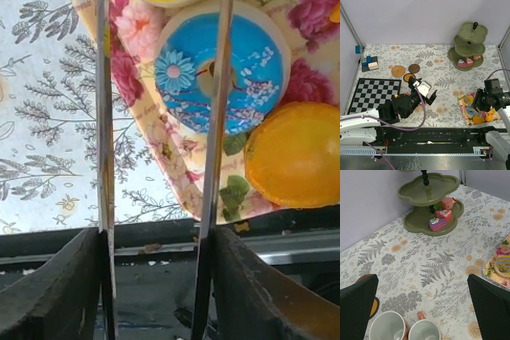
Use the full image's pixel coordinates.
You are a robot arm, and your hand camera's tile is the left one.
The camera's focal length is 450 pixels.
Input: Depth to the orange round cake at (308,154), please.
(A) 421mm
(B) 1435mm
(C) 777mm
(D) 228mm
Output: (D)
Input: Tell me the distance from the viewpoint to the spot at (195,73).
(A) 362mm
(B) 220mm
Output: (B)
Input: Is the gap between the camera and the spot at (262,20) smaller than 100mm?
(A) Yes
(B) No
Output: (B)
Input: Could you estimate how far the spot at (339,34) is from the camera?
(A) 116mm
(B) 446mm
(C) 228mm
Output: (C)
Input: Is the spot at (284,54) at a shallower depth than the spot at (190,157)?
(A) No
(B) Yes
Output: (B)
Input: i need the depth for the spot at (42,9)
(A) 158mm
(B) 264mm
Output: (B)
Input: Kindly provide the distance between the spot at (339,34) and the orange round cake at (308,154).
(A) 62mm
(B) 116mm
Output: (A)
Input: what is distance of the spot at (149,63) to the camera
(A) 149mm
(B) 260mm
Output: (B)
